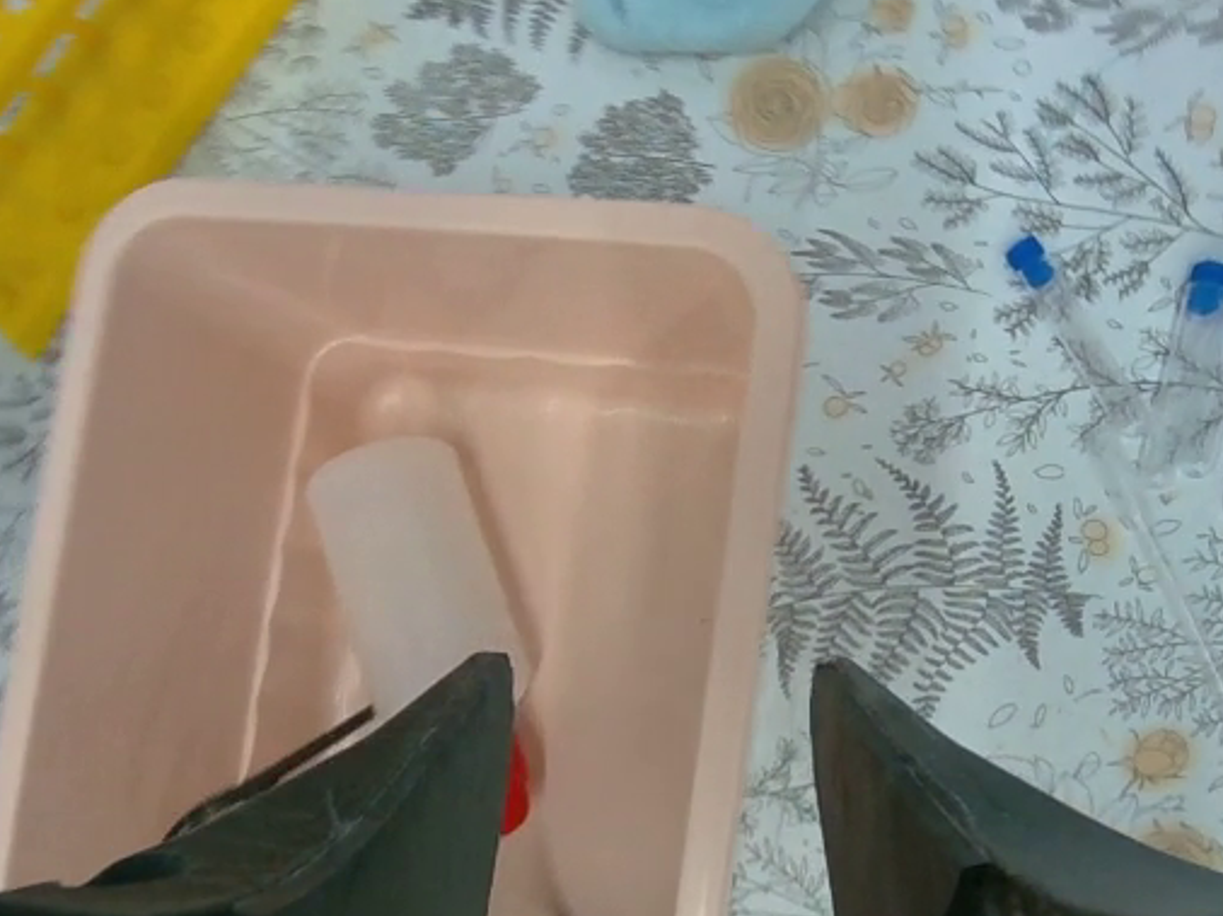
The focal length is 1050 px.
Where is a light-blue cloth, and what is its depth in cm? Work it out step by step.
Location: (665, 8)
Edges: (581, 7), (818, 7)
Apparent size = 818 - 581 = 237 px
Physical size: about 9.8 cm
Distance = focal length * physical size / apparent size = 1050 * 9.8 / 237 = 43.4 cm
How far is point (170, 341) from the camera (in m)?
0.330
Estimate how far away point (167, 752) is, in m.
0.358
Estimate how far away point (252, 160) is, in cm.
46.8
